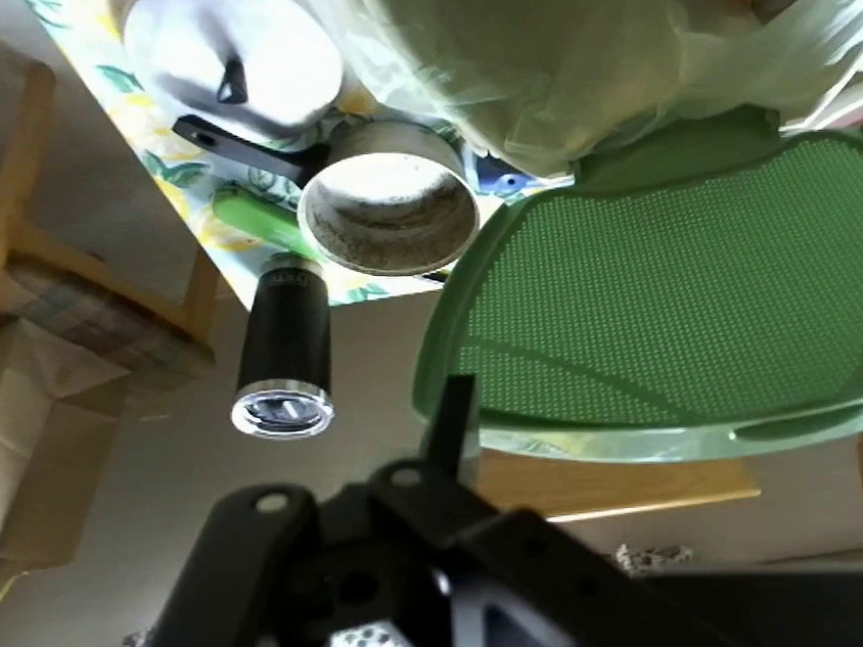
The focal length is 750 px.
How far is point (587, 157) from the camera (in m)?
0.408
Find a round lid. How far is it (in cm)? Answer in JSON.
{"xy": [282, 57], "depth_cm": 57.9}
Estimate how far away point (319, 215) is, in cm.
71.6
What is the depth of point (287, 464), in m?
1.683
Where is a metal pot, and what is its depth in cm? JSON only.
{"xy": [385, 251], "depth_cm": 77.4}
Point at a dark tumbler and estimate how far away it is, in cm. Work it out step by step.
Location: (286, 334)
Endpoints: (282, 267), (282, 438)
Apparent span = 438 - 267 = 171 px
Real span ~ 17.7 cm
Distance = focal length * real span / apparent span = 750 * 17.7 / 171 = 77.6 cm
